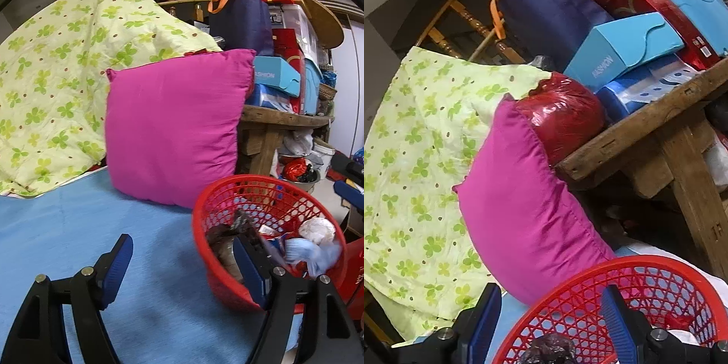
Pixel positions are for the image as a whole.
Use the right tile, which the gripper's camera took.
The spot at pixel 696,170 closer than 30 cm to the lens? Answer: No.
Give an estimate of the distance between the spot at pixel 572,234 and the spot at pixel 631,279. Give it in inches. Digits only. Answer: 4.4
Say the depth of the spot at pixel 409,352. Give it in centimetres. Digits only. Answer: 5.8
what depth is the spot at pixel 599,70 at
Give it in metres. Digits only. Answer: 0.467
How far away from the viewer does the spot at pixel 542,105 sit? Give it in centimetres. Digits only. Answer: 41.5
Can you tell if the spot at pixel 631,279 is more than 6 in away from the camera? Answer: Yes.
